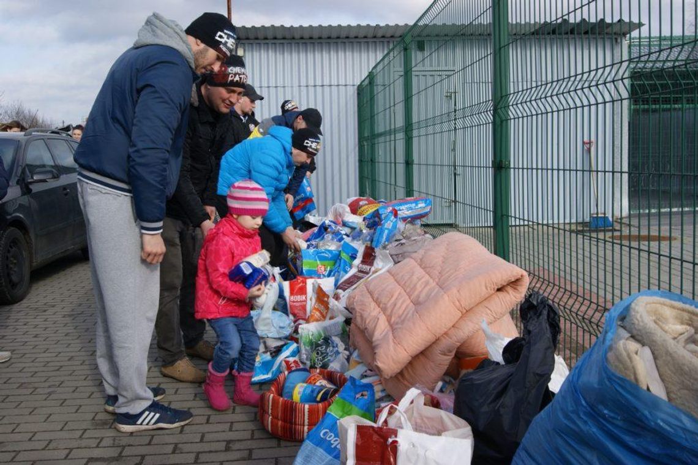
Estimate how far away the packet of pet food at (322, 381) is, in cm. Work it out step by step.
Edge pixels: (306, 379), (337, 387)
Real size ≈ 19.7 cm
Size in the image = √((337 - 306)² + (387 - 379)²) = 32 px
Focal length ≈ 670 px
Depth = focal length × real size / size in the image = 670 × 19.7 / 32 = 412.5 cm
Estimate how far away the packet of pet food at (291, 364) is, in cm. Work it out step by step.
Edge pixels: (281, 369), (301, 362)
Real size ≈ 14.3 cm
Size in the image = √((301 - 281)² + (369 - 362)²) = 21 px
Depth = focal length × real size / size in the image = 670 × 14.3 / 21 = 456.2 cm
